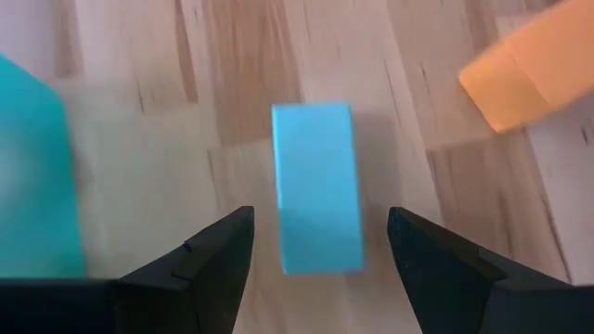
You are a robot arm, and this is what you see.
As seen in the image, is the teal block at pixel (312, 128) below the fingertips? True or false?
False.
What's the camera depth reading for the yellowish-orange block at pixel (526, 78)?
About 0.098 m from the camera.
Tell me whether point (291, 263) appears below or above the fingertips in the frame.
Point (291, 263) appears below the fingertips in the frame.
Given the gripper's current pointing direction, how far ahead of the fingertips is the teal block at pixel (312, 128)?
Looks like 0.012 m.
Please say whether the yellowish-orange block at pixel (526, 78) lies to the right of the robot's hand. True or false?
True.
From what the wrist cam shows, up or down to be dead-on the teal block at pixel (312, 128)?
Head up to aim at the teal block at pixel (312, 128).
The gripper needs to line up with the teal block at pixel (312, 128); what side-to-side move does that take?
I'd say 0.005 m to the left.
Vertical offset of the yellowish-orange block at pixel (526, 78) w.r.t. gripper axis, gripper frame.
Jog 0.050 m up.
